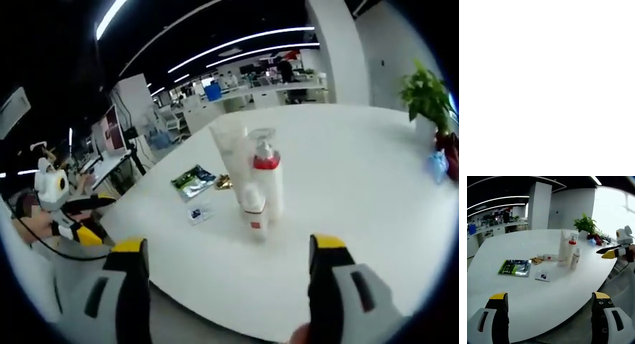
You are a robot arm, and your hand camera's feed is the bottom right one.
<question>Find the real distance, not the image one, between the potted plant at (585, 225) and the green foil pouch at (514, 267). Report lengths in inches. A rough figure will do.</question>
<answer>Around 38 inches.</answer>
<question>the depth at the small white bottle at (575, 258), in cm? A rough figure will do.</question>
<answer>It's about 33 centimetres away.</answer>
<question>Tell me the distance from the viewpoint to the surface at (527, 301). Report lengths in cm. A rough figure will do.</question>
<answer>The surface at (527, 301) sits about 21 centimetres away.</answer>
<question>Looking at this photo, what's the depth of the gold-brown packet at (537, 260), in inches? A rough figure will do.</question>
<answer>I'd estimate 16 inches.</answer>
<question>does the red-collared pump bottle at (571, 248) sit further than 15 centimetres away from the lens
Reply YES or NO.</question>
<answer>YES</answer>
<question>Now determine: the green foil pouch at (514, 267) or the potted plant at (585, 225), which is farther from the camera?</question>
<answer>The potted plant is further.</answer>
